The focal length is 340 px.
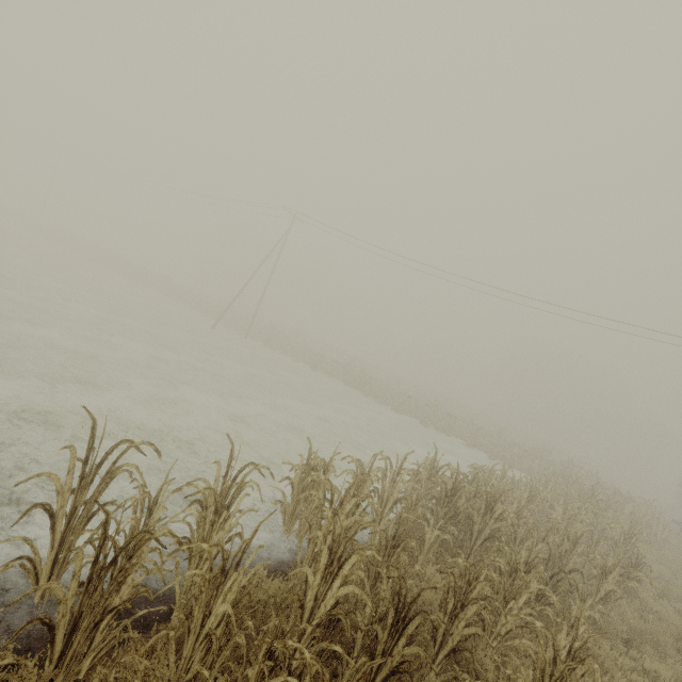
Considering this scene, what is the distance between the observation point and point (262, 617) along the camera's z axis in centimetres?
393

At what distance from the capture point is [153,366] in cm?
1362

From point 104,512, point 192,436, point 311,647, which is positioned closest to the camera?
point 104,512

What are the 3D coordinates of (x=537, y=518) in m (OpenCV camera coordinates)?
(6.84, 6.17, 11.86)

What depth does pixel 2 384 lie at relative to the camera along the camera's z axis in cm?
759

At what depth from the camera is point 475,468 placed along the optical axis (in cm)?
1244

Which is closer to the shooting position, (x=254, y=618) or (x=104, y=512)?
(x=104, y=512)

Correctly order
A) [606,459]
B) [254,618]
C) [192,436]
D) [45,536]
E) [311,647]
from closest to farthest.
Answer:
[311,647]
[254,618]
[45,536]
[192,436]
[606,459]

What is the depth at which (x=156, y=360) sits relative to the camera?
47.4 feet

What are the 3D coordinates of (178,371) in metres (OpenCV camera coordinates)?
(-6.86, 1.28, 14.39)

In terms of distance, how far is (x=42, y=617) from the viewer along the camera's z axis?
235 centimetres

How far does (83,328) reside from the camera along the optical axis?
14281mm

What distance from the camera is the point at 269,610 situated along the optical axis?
3820 mm

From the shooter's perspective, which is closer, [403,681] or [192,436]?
[403,681]

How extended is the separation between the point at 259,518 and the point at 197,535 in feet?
10.2

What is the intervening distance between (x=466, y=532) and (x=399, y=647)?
15.3ft

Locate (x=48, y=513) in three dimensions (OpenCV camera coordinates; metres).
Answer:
(-2.81, 1.65, 3.27)

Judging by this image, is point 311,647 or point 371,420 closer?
point 311,647

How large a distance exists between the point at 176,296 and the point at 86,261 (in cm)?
1520
